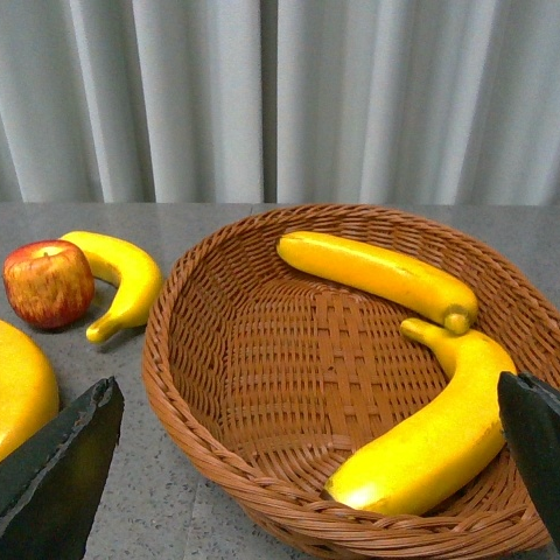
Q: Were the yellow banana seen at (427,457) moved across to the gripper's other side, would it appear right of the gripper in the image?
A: no
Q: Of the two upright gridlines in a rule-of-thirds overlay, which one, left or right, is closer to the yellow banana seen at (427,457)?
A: right
